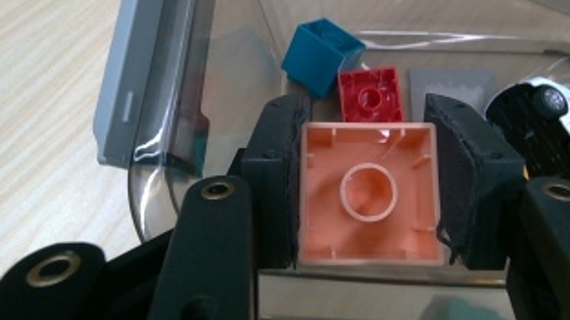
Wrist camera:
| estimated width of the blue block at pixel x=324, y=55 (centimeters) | 3 |
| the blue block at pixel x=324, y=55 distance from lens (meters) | 0.21 |
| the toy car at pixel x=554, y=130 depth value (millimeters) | 190 |
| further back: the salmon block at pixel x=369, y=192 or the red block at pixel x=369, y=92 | red block |
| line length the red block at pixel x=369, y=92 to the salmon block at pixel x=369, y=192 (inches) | 5 |
